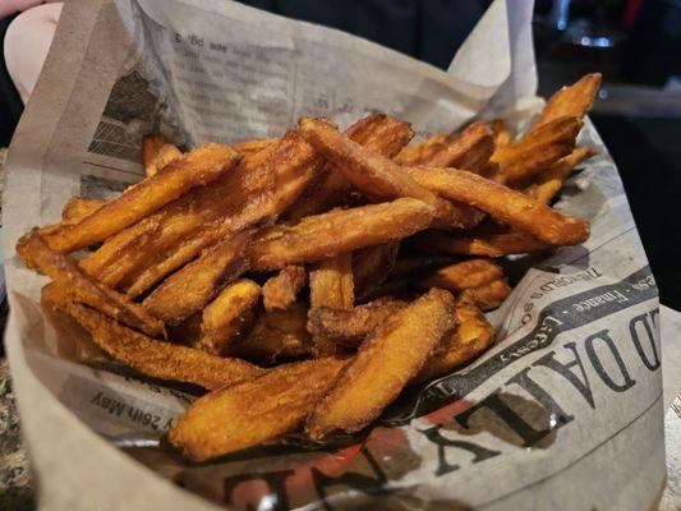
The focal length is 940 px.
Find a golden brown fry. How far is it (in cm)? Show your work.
Position in the image: (160, 354)
Opposite edges: (60, 308), (254, 377)
Size in pixels = √((254 - 60)² + (377 - 308)²) = 206 px
Real size ≈ 6.7 cm
Distance from the camera = focal length × real size / size in pixels = 940 × 6.7 / 206 = 30.6 cm
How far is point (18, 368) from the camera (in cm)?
27.2
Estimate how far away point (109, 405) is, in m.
0.293
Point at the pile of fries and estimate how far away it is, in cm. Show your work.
Position in the image: (309, 263)
Opposite edges: (44, 304), (590, 151)
Size in pixels = √((590 - 44)² + (304 - 151)²) = 567 px
Real size ≈ 19.1 cm
Distance from the camera = focal length × real size / size in pixels = 940 × 19.1 / 567 = 31.7 cm
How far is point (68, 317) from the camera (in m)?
0.312
